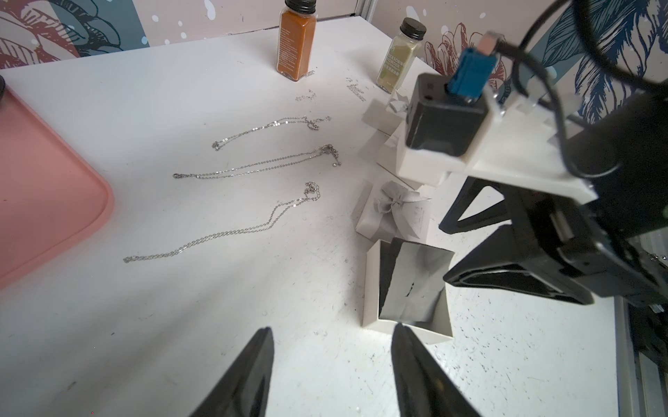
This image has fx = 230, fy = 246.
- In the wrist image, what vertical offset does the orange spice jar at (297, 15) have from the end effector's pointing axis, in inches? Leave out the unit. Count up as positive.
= +6.3
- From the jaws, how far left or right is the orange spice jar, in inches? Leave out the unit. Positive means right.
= -1.9
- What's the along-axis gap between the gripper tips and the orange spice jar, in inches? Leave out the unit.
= 13.4
